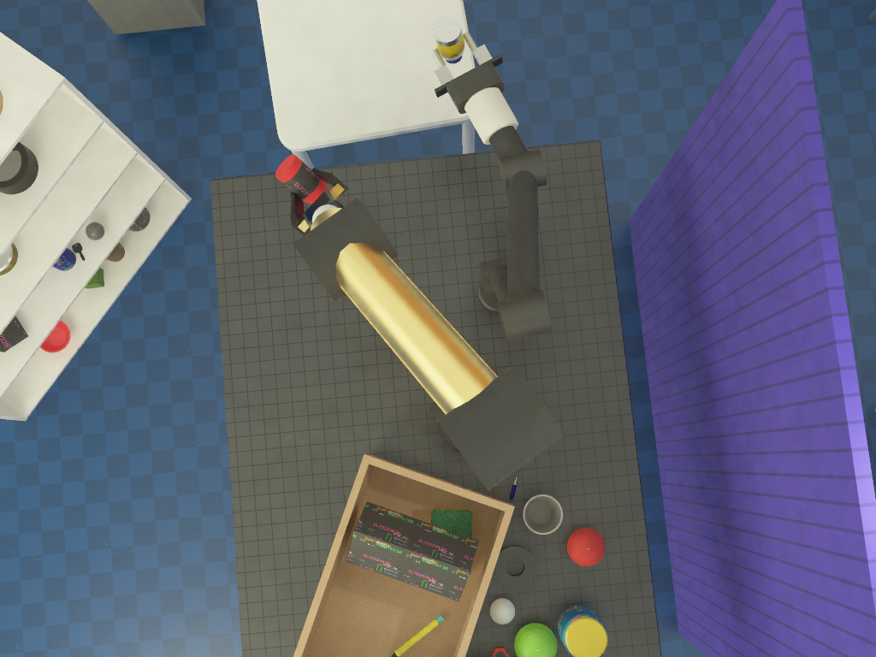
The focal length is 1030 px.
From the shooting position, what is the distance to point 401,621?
177.1cm

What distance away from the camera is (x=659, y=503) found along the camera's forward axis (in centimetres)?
252.9

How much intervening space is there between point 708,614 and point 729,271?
0.807 m

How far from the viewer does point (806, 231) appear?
4.398ft

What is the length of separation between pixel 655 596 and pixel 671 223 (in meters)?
0.943

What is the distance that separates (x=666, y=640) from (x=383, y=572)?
108.1 centimetres

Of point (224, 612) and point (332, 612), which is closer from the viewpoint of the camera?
point (332, 612)

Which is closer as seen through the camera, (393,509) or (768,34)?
(768,34)

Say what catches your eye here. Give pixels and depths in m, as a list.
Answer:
- cup (542, 514): 1.786 m
- jar (583, 632): 1.640 m

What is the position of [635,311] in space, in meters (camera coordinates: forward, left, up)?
(2.591, -0.495, 0.042)

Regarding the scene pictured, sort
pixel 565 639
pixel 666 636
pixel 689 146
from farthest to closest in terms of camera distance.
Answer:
pixel 666 636
pixel 689 146
pixel 565 639

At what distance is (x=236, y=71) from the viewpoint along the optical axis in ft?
8.867

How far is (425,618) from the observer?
5.809 ft

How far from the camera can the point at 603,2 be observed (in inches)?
106.21

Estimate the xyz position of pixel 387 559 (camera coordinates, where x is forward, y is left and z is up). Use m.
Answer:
(1.673, 0.082, -0.375)

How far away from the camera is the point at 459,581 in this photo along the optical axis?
1659mm

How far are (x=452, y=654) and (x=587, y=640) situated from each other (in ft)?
0.827

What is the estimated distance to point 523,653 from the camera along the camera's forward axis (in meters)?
1.704
